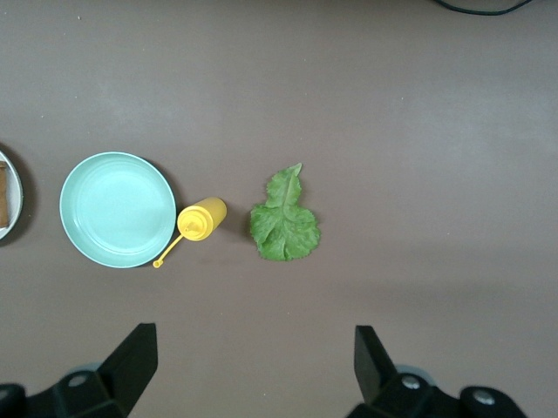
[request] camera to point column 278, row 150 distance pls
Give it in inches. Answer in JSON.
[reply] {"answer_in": 22.5}
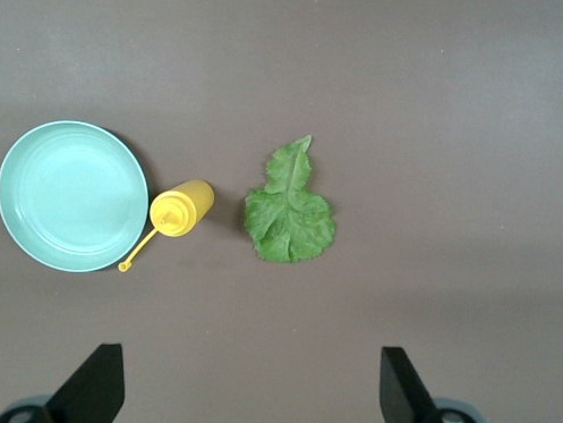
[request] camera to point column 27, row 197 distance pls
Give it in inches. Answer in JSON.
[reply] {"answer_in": 23.1}
